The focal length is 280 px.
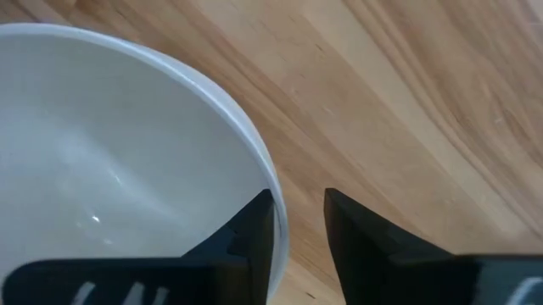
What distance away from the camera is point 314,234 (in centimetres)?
19.8

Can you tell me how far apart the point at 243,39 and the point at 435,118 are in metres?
0.117

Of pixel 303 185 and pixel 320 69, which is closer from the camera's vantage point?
pixel 320 69

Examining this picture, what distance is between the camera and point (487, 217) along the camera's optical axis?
7.18 inches

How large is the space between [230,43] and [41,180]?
0.127m

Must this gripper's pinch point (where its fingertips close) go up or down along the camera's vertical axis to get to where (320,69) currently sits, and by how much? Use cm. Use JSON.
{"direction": "up", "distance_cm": 6.4}

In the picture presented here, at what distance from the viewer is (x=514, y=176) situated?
16.9cm

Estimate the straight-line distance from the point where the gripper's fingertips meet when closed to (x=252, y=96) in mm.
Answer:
77

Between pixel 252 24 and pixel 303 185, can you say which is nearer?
pixel 252 24

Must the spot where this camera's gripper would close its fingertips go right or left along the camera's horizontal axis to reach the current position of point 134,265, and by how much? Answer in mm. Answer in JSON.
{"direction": "left", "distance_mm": 29}

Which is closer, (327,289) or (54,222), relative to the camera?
(54,222)

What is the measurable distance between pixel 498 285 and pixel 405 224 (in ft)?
0.545

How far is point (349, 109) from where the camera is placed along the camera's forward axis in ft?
0.524

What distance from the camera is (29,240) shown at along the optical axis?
145mm

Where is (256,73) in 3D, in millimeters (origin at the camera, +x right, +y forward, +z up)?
(-11, 155, 45)

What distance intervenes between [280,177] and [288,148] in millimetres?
21

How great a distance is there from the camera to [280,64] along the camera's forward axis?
0.152 meters

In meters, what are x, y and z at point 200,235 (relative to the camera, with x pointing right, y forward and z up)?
(-0.045, 0.161, -0.049)

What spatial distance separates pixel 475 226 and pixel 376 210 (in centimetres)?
6.9

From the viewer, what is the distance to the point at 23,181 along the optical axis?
14.3cm

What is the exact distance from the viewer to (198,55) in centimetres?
15.3

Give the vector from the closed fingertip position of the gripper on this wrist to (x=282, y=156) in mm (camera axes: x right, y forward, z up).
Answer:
(-6, 66, 16)

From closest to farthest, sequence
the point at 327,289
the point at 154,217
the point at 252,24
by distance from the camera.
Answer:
the point at 252,24, the point at 154,217, the point at 327,289

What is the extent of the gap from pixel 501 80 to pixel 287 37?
118 millimetres

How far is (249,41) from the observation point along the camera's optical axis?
0.487ft

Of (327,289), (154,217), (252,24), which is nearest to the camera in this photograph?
(252,24)

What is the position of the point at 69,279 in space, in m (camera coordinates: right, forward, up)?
(-0.027, 0.036, -0.017)
